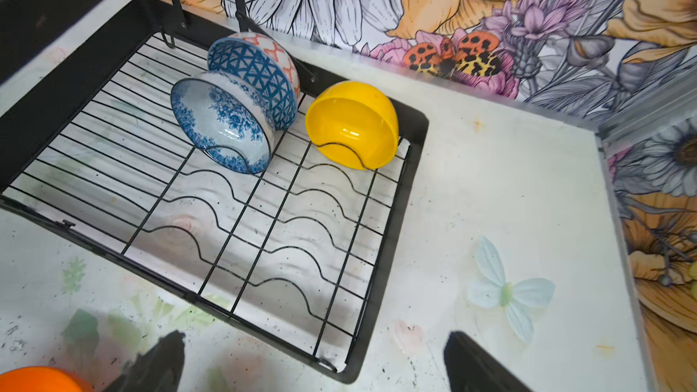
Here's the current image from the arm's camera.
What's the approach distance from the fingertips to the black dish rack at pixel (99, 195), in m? 0.22
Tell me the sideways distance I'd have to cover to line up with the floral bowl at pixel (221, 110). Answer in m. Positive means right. -0.11
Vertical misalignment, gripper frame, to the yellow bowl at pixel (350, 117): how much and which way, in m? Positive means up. 0.02
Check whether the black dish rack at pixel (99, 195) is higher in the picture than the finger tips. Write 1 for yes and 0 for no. 1
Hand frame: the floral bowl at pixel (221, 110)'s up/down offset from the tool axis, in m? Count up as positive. 0.03
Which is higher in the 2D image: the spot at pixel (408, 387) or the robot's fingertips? the robot's fingertips
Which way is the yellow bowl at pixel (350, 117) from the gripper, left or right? right
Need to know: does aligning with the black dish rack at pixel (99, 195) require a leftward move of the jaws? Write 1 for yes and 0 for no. 1
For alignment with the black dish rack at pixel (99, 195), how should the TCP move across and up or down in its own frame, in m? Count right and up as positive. [-0.25, -0.05]
